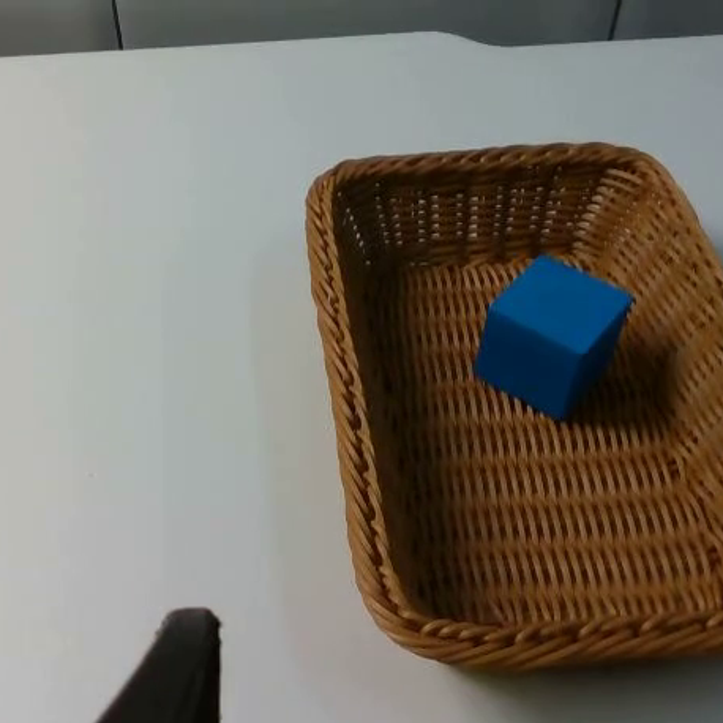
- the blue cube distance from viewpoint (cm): 45.8
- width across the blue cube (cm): 6.6
